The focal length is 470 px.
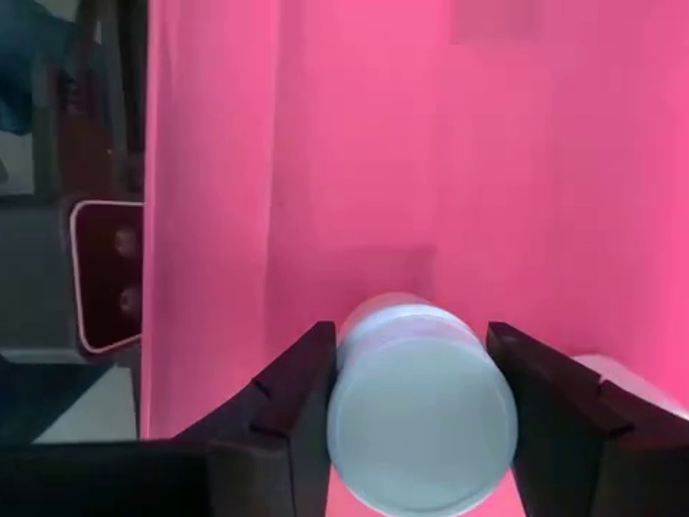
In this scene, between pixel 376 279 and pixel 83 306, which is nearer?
pixel 83 306

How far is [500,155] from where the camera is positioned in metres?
0.160

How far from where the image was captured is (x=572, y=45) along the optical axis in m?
0.154

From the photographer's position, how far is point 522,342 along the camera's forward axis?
0.294 feet

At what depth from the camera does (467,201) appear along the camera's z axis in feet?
0.534

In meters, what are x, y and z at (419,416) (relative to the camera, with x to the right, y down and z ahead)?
(0.013, 0.027, 0.080)

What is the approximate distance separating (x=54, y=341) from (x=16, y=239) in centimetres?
2.8

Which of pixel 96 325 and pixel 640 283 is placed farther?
pixel 640 283

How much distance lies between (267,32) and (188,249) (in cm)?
8.0

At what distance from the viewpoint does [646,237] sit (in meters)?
0.157

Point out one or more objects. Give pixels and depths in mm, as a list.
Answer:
- white-capped pill bottle (421,415): 80 mm

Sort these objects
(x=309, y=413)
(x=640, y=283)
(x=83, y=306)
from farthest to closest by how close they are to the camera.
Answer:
(x=640, y=283), (x=83, y=306), (x=309, y=413)

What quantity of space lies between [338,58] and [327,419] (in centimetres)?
12.7

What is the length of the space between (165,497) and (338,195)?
0.137m

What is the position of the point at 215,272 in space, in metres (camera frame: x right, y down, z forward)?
(-0.045, 0.005, 0.169)

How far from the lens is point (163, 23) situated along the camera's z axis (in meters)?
0.159

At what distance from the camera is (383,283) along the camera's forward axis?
0.169 metres

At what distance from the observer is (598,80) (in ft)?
0.505
